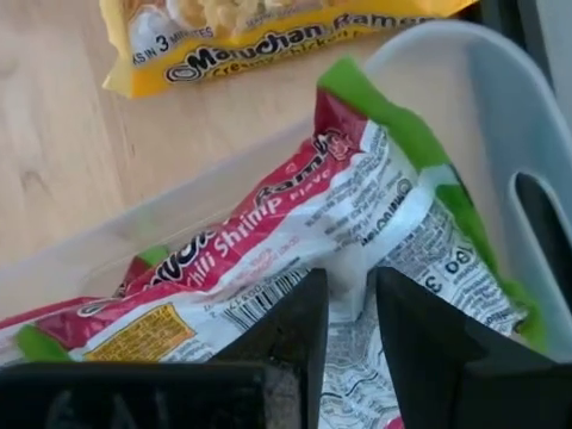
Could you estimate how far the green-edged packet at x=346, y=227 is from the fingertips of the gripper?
1.9 cm
